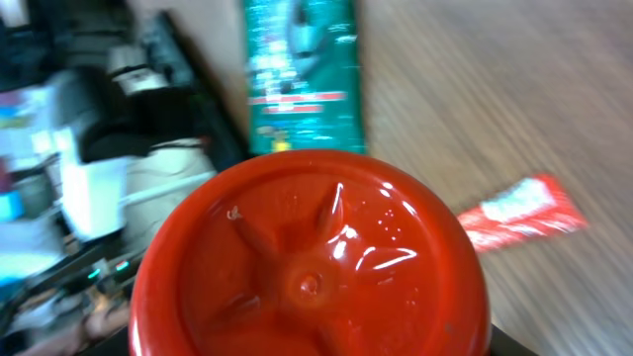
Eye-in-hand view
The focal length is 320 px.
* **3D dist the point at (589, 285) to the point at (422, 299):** 19.1cm
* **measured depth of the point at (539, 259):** 20.3cm
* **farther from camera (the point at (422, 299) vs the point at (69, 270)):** the point at (69, 270)
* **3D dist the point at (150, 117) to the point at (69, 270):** 29.0cm
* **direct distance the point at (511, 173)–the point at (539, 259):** 5.9cm
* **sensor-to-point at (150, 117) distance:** 32.6cm
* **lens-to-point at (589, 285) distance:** 18.9cm
